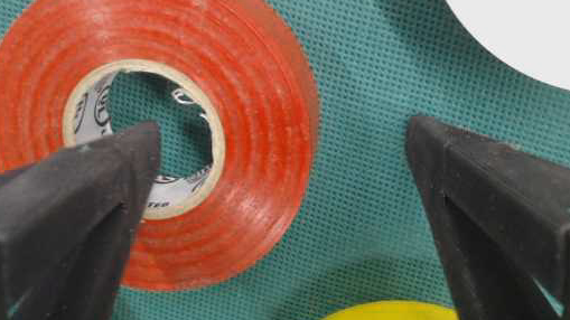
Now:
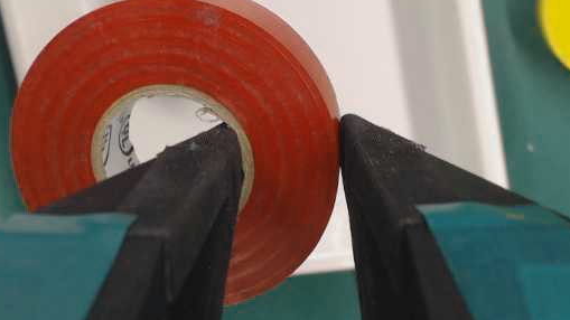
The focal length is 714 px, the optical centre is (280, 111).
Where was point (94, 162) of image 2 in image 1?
moved
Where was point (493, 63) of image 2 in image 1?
out of view
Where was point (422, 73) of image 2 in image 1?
out of view
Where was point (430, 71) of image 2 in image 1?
out of view
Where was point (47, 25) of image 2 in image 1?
out of view
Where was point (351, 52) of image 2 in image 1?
out of view
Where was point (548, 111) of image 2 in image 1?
out of view
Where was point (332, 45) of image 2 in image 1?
out of view
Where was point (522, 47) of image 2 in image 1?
out of view
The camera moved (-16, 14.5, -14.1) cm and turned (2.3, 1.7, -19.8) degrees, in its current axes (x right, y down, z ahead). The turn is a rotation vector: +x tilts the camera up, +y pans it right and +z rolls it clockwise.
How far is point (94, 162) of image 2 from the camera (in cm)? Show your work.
In image 1: it moved, so can't triangulate
Depth ≈ 13.1 cm
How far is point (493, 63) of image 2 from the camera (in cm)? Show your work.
In image 1: out of view, so can't triangulate
Depth ≈ 34.1 cm
